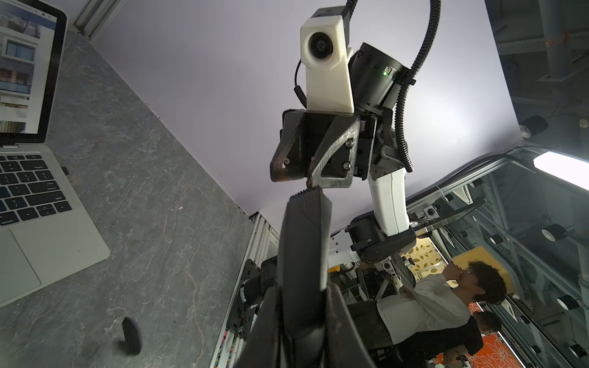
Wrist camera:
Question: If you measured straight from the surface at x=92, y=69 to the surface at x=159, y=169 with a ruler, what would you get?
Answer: About 28.2cm.

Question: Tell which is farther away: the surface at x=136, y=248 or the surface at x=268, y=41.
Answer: The surface at x=268, y=41 is further.

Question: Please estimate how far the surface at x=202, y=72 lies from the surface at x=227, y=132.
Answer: I'd say 17.5cm.

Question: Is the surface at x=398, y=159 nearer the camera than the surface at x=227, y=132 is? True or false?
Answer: True

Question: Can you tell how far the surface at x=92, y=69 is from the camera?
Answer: About 51.9cm from the camera.

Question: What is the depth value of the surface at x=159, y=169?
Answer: It's roughly 54.4cm from the lens.

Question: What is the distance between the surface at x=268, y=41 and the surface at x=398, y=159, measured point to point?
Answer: About 52.7cm.

